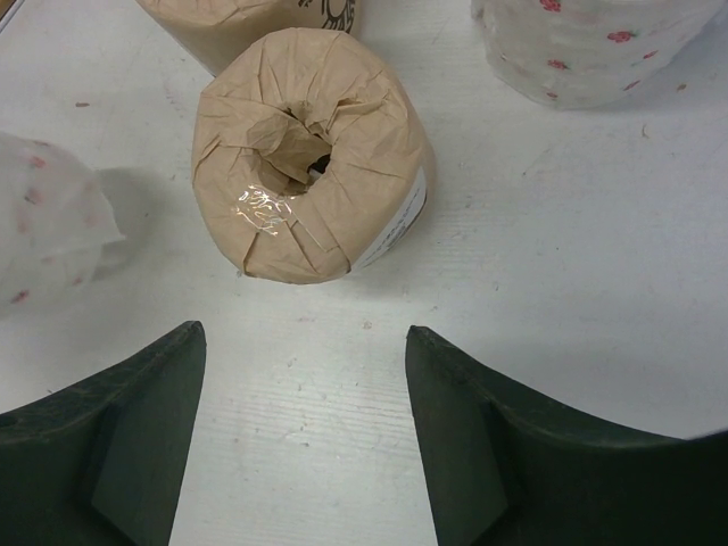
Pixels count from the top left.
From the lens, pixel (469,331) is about 12 in away.
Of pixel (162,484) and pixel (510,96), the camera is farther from pixel (510,96).
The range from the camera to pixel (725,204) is 11 in.
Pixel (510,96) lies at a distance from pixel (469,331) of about 6 in.
